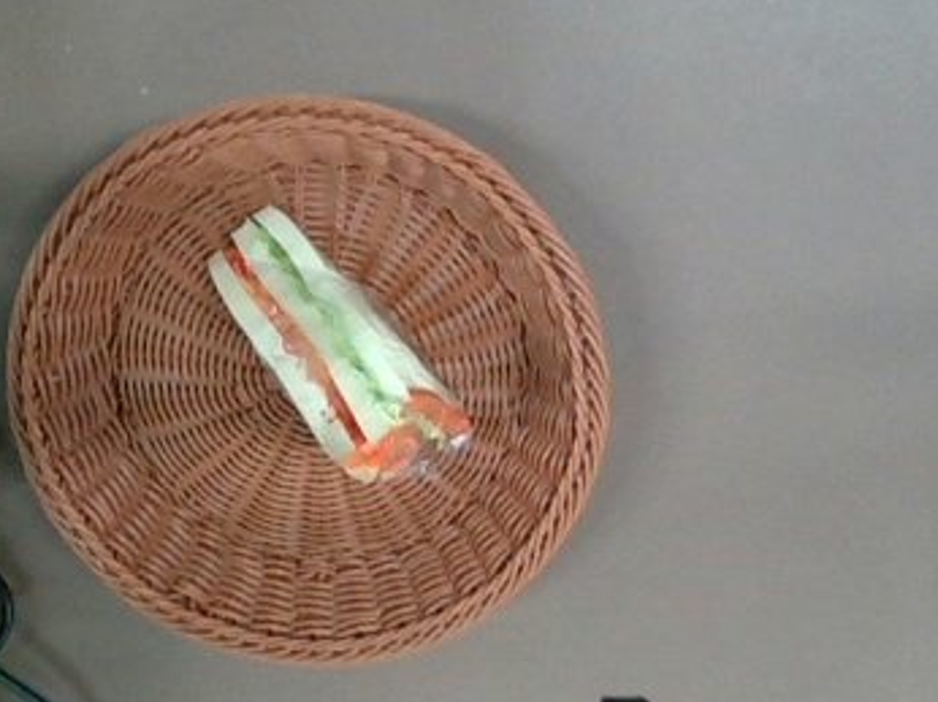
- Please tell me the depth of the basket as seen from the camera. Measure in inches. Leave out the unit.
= 22.1
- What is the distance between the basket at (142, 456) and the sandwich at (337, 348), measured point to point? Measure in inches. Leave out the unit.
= 5.7
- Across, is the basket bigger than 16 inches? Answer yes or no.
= No.
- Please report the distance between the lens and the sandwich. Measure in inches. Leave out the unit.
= 19.4
